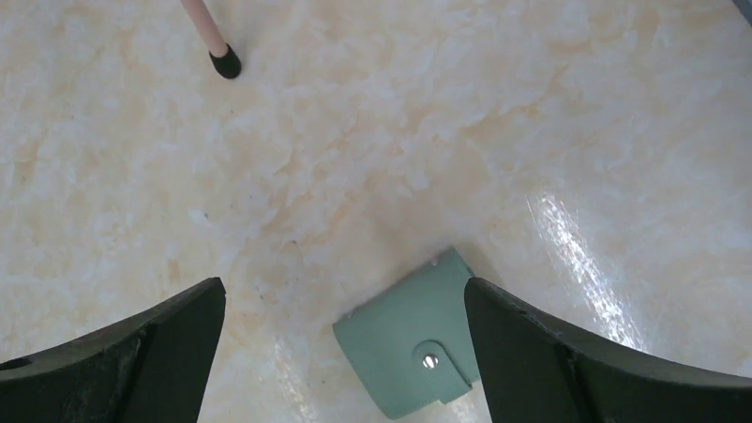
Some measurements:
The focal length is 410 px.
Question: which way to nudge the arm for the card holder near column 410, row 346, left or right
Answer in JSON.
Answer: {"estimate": "right"}

